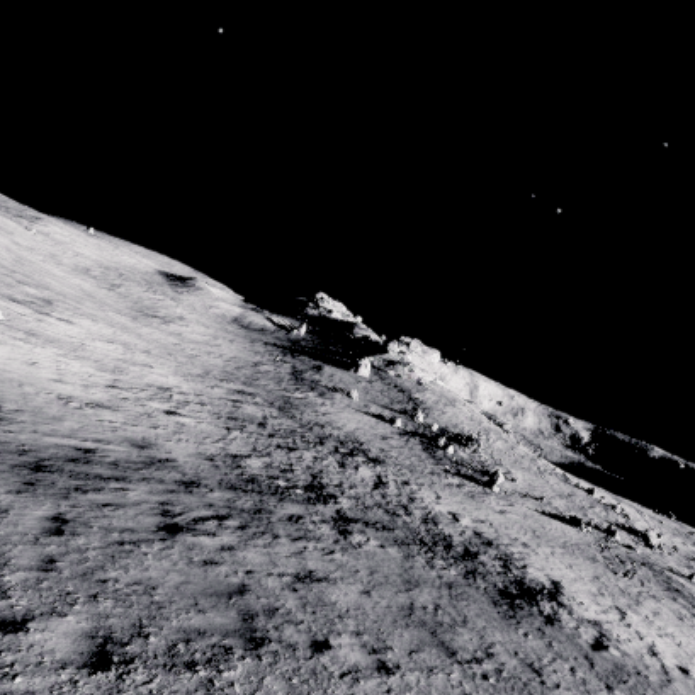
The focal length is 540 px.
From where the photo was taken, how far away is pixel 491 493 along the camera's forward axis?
1606 inches

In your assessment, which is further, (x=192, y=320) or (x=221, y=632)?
(x=192, y=320)

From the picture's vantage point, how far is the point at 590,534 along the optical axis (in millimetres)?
39036

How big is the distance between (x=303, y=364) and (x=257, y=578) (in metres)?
67.1

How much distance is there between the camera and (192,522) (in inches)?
501

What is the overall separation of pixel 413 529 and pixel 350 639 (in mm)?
13688

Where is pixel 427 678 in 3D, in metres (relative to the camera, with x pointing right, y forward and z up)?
(1.27, 7.98, -5.30)

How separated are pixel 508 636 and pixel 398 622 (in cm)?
346

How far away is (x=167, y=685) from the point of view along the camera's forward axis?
5754 mm

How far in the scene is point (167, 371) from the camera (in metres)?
40.7

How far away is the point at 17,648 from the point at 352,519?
49.2 ft

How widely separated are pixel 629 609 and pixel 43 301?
4309 cm

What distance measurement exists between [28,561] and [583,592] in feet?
67.7

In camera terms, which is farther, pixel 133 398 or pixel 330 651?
pixel 133 398

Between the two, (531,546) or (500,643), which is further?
(531,546)

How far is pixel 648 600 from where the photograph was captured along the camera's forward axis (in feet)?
78.0

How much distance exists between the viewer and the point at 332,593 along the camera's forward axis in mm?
10675

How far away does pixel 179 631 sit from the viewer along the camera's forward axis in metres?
7.10

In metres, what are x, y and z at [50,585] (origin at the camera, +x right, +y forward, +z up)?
(-3.82, 7.34, -3.17)

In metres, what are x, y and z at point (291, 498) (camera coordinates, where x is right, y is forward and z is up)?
(-1.95, 19.77, -5.67)

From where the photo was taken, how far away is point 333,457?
32.0 m

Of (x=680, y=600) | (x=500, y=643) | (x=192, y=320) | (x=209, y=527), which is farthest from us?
(x=192, y=320)

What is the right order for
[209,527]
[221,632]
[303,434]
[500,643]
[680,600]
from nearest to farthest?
[221,632], [500,643], [209,527], [680,600], [303,434]
